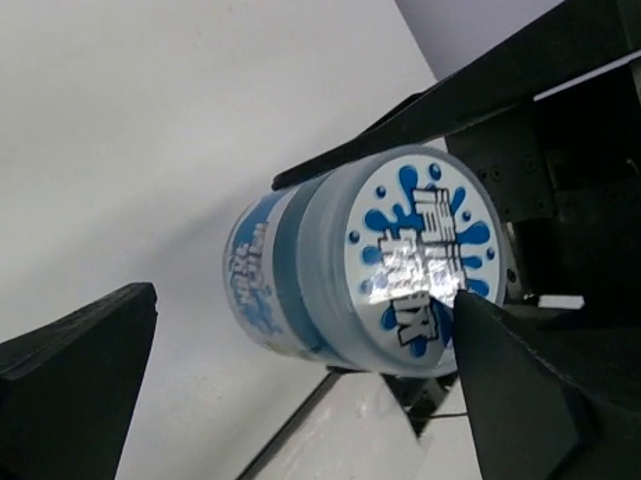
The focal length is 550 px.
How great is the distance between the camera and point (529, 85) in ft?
0.515

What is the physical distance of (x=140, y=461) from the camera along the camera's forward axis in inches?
15.90

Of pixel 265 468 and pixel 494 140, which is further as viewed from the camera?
pixel 265 468

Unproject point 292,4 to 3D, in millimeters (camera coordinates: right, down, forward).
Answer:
(-31, -254, 586)

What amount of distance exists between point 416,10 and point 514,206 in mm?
614

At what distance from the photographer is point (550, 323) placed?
174 millimetres

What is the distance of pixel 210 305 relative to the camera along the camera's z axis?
0.462 meters

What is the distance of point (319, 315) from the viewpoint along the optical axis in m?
0.148

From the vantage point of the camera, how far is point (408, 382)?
0.578m

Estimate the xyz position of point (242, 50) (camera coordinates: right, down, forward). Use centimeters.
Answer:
(-7.7, -18.6, 53.3)

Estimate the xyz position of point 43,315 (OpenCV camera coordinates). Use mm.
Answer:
(-194, 53, 381)

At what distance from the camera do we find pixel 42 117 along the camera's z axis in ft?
1.326

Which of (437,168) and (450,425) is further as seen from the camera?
(450,425)

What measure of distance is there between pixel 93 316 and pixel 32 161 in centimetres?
33.2

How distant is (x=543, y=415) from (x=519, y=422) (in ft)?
0.035

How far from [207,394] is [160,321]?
0.238 ft

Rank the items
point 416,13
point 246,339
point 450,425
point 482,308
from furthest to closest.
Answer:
point 416,13, point 450,425, point 246,339, point 482,308

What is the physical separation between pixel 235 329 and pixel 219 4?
311 mm

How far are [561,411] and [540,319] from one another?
10.7cm

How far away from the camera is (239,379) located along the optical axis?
0.466 meters

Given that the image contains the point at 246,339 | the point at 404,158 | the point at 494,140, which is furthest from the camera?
the point at 246,339

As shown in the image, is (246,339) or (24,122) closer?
(24,122)

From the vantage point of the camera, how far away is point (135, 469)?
40.0 cm
